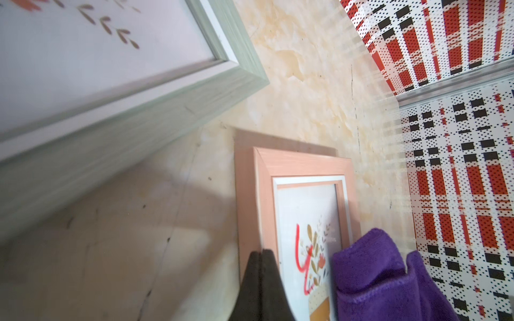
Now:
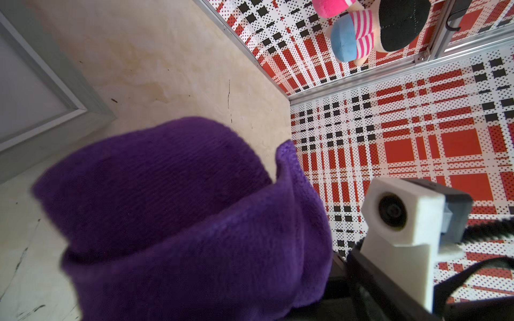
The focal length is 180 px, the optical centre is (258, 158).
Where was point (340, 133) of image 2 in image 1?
[495, 142]
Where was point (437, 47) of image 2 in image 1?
out of view
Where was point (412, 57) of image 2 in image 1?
out of view
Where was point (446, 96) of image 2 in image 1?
out of view
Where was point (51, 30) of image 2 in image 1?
out of view
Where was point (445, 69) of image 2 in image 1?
out of view
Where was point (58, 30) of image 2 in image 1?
out of view
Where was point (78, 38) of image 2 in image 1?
out of view
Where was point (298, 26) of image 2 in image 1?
out of view
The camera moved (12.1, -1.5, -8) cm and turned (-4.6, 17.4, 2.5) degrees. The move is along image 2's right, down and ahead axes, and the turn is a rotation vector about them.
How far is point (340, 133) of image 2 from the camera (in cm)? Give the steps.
Same point in image 1: (495, 142)
Lens distortion: small
Without the rotation = (495, 142) rotated by (4.6, -17.4, -2.5) degrees = (386, 127)
Parallax in x = 386 - 340 = 46 px
Pixels from centre = 386 - 258 = 128 px
Depth = (focal length * move right - pixels from centre * move ahead) / parallax = (180 * 12.1 - 128 * (-8)) / 46 = (2178 - (-1024)) / 46 = 3202 / 46 = 69.6 cm
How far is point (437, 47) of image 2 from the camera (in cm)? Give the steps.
Same point in image 1: out of view, so can't triangulate
Depth: about 48.8 cm
